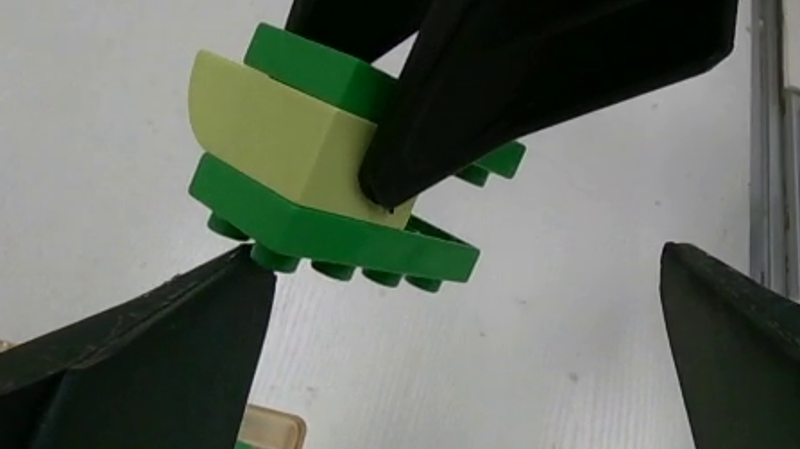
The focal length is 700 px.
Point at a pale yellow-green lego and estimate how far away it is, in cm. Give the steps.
Position in the image: (294, 144)
Edges: (277, 192), (319, 101)
Apparent size = sqrt((319 - 277)^2 + (192 - 101)^2) = 100 px
Real size: about 1.8 cm
Depth = focal length * real size / apparent size = 700 * 1.8 / 100 = 12.6 cm
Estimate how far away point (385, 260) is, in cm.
14.8
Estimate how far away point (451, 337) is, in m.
0.408
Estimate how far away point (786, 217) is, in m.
0.515
